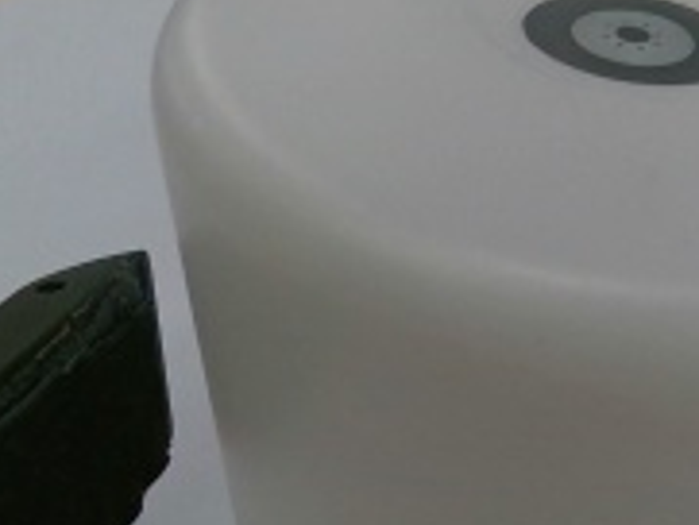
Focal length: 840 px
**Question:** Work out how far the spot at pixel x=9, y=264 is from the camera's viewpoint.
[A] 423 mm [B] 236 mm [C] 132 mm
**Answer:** B

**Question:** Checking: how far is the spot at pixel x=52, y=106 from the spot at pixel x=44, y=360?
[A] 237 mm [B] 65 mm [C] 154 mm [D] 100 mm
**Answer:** A

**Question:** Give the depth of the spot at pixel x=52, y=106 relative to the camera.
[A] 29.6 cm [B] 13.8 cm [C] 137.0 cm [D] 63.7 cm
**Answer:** A

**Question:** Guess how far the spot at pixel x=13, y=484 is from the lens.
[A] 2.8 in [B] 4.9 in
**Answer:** A

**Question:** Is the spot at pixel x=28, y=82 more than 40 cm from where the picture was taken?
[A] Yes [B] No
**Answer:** B

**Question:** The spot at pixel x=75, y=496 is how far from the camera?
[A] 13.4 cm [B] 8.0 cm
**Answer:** B

